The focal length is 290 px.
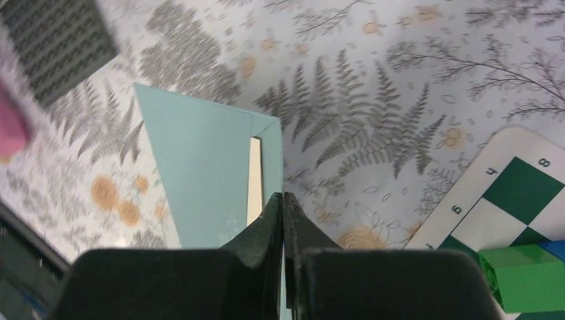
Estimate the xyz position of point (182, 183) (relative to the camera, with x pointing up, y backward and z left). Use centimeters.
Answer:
(-1.4, -20.8, 7.4)

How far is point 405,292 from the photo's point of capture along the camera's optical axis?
0.03 metres

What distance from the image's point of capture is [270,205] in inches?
4.77

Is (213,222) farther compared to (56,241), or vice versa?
(56,241)

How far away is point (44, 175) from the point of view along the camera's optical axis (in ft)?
1.18

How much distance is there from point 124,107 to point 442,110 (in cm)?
31.0

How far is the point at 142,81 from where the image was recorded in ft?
0.99

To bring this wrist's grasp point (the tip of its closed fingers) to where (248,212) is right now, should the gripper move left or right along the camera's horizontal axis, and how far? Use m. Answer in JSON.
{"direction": "left", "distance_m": 0.022}

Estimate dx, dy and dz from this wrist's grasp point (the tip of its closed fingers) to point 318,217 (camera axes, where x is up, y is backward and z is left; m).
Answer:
(-0.031, -0.110, -0.031)

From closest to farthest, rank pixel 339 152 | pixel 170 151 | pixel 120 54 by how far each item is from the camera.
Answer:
pixel 170 151 < pixel 339 152 < pixel 120 54

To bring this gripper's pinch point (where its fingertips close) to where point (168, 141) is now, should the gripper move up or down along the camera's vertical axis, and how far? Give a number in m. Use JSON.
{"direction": "up", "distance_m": 0.033}

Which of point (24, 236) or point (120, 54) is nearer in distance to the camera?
point (120, 54)

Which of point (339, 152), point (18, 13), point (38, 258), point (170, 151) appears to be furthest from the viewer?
point (38, 258)

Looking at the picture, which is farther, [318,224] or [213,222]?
[318,224]

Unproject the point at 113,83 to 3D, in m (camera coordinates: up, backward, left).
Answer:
(0.087, -0.313, 0.188)

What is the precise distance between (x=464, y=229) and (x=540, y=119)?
0.10 metres

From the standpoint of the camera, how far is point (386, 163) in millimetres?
238

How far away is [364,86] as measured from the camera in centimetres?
23.7

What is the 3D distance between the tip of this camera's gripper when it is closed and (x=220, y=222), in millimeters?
77

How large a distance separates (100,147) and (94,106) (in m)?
0.05

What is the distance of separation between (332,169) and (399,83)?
88 millimetres

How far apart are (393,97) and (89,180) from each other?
0.34m

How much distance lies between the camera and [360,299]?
0.098 feet

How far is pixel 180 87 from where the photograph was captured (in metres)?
0.29

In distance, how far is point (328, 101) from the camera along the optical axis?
0.809 feet

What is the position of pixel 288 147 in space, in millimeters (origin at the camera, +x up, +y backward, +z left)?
(14, -261, -3)

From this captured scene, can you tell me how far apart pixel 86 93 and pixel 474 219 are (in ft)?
1.34
